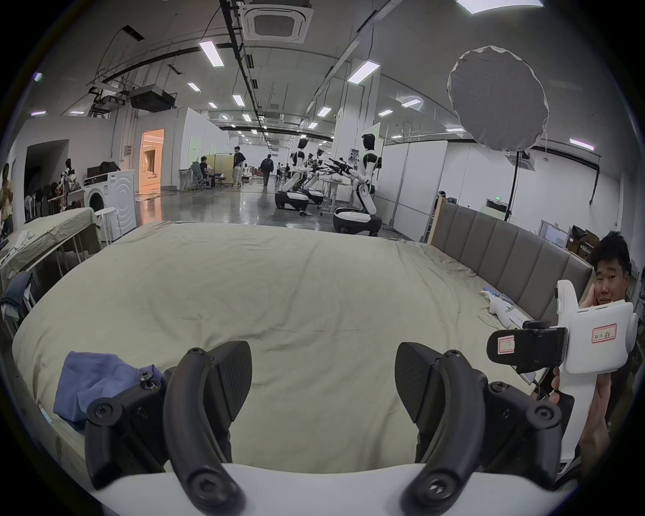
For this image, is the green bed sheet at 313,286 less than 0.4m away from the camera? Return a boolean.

false

